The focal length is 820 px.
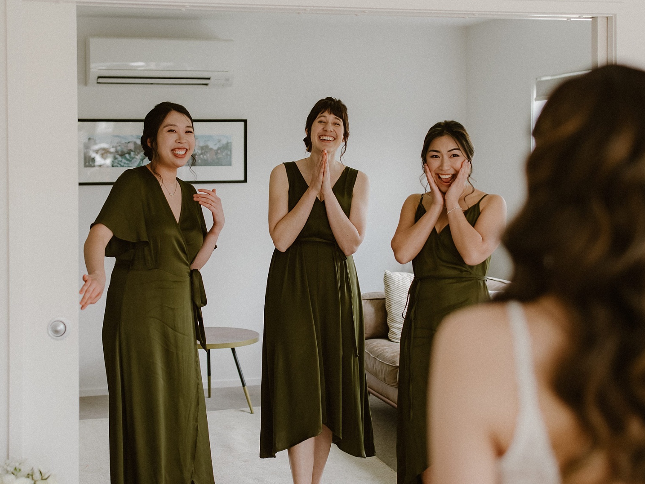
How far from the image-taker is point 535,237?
850mm

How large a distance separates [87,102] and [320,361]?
3.08m

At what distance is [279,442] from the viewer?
10.1 feet

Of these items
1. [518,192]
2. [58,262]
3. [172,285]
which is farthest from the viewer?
[518,192]

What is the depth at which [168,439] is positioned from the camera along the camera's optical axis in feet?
9.50

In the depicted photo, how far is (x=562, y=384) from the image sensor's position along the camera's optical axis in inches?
33.3

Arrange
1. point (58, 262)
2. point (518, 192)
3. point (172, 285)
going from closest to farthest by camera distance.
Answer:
point (58, 262) → point (172, 285) → point (518, 192)

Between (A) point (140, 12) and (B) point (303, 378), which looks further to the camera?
(A) point (140, 12)

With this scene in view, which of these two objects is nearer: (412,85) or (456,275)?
(456,275)

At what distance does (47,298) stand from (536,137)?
6.22ft

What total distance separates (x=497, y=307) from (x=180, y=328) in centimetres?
215

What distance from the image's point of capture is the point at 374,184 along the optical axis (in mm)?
5846

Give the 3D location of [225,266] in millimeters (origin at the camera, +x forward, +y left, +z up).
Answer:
(5667, 665, -167)

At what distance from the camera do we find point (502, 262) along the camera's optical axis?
5.47 m

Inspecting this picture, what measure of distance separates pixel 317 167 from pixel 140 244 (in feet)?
2.37

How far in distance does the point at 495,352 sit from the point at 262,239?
4880 millimetres

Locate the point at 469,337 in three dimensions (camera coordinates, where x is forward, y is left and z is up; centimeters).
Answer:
(86, -16, -10)

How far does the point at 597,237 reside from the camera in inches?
32.1

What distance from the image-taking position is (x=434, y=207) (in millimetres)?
2917

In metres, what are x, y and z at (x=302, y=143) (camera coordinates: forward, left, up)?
(5.70, 0.14, 0.69)

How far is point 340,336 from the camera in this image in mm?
3133

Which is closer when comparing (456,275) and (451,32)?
(456,275)

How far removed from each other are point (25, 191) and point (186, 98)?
326 cm
